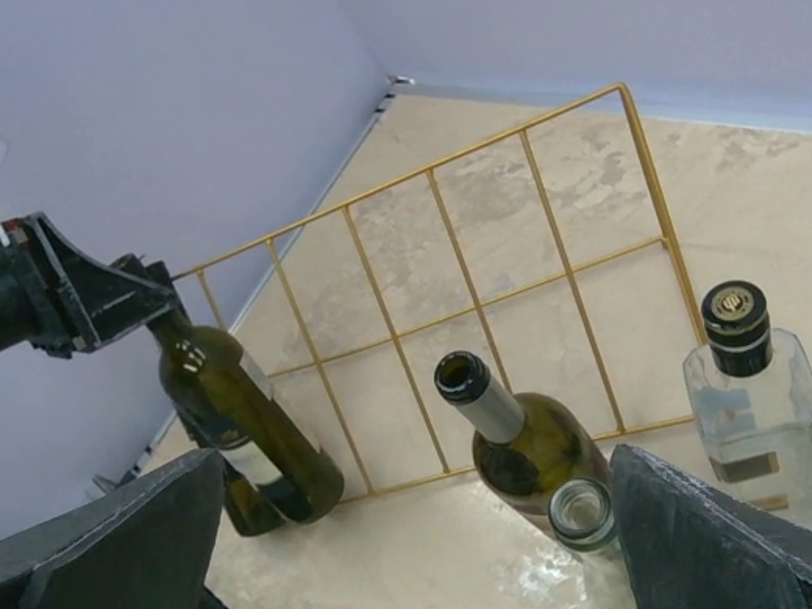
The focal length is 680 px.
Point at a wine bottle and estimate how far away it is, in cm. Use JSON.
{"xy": [531, 447], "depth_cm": 41.7}
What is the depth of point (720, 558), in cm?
9.5
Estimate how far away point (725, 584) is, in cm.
9.4
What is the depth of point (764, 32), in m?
0.633
